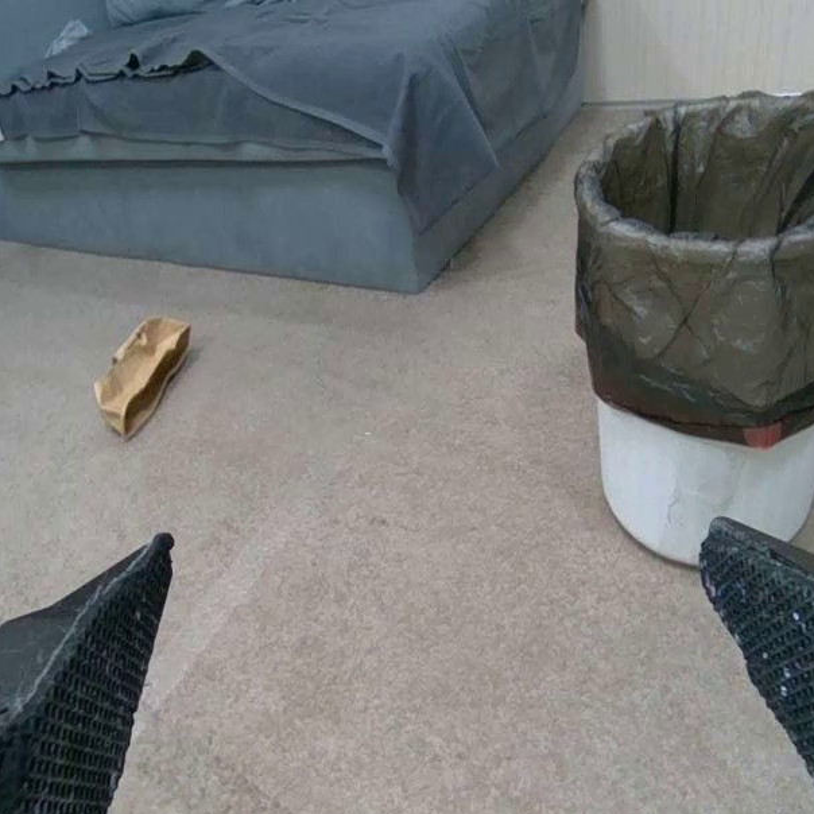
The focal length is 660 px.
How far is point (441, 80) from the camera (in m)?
0.966
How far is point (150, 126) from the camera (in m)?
1.262
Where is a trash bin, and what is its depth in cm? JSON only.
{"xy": [716, 487], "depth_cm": 58.5}
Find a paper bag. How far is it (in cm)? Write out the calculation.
Position in the image: (138, 373)
Opposite edges: (107, 425), (175, 320)
Apparent span = √((175 − 107)² + (425 − 320)²) = 125 px
Physical span ≈ 18.9 cm
Distance = focal length × physical span ÷ apparent span = 660 × 18.9 ÷ 125 = 99.8 cm
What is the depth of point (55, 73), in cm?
136.7
